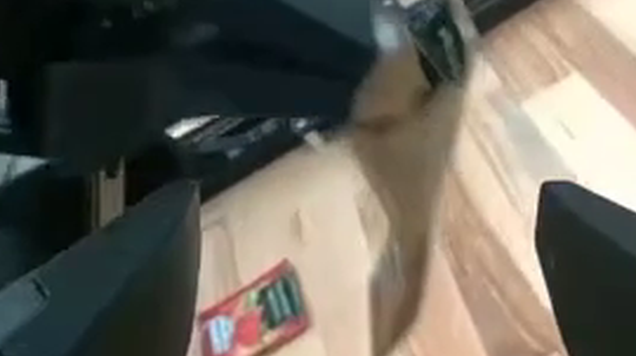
**Question:** In the real world, how wide is the red strawberry sachet at pixel (260, 317) in cm? Round it.
**Answer:** about 7 centimeters

**Question:** Guess how far the red strawberry sachet at pixel (260, 317) is from the lens. Report lengths in cm. Round it.
**Answer:** about 49 centimeters

